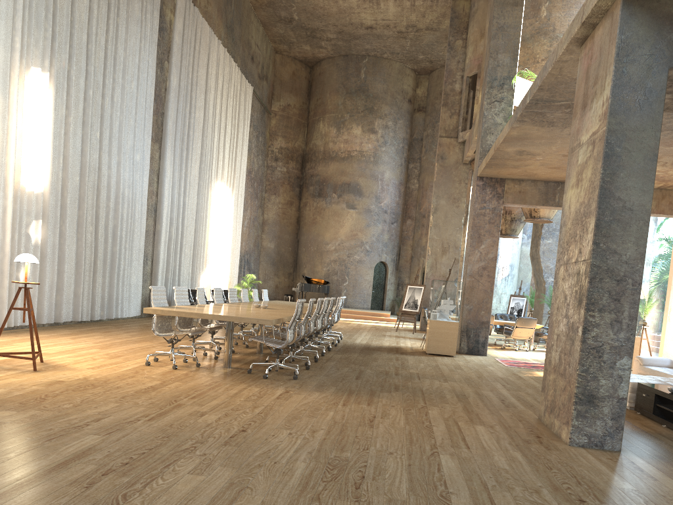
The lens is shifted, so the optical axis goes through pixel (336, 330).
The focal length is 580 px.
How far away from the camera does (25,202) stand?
9695 mm

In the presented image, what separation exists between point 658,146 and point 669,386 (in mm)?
2884

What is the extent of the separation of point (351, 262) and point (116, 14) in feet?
51.0

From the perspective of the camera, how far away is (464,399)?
697 centimetres

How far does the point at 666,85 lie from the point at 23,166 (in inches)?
366

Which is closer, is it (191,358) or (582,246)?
(582,246)

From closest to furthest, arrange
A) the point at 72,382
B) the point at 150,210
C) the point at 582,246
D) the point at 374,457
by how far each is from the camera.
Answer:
the point at 374,457 < the point at 582,246 < the point at 72,382 < the point at 150,210

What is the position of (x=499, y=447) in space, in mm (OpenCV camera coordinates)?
(1353, 971, 4805)

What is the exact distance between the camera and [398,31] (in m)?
23.0

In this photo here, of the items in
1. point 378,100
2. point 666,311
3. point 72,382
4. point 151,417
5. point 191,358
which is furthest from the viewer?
point 378,100

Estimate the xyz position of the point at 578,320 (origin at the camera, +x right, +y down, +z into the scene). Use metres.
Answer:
(2.15, -0.09, 5.13)

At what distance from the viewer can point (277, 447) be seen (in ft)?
13.9

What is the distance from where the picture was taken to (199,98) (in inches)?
672

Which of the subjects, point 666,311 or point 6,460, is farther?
point 666,311

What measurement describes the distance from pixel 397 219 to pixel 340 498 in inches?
977

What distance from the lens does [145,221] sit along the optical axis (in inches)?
566

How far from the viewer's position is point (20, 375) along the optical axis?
605cm

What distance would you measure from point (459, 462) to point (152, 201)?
12877mm

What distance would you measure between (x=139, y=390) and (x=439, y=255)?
15.0 m

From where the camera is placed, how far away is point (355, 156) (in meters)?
25.9

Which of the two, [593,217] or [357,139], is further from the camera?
[357,139]

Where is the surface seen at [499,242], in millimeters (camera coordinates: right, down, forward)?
(7294, -3943, 25794)

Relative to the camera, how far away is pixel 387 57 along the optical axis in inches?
1009
